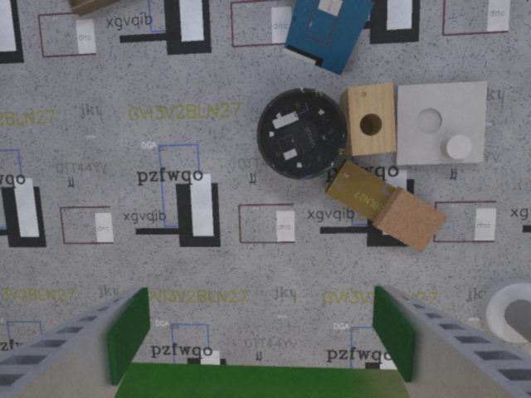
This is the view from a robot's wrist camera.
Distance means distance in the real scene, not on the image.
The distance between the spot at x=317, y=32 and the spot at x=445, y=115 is 0.203 meters.
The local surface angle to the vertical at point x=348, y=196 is 90 deg.
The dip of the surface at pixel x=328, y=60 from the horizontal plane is 50 deg.
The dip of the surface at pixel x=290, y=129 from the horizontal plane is 1 deg.
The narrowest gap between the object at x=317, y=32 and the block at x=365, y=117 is 0.027 meters.
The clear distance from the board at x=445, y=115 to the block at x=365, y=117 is 0.016 meters.
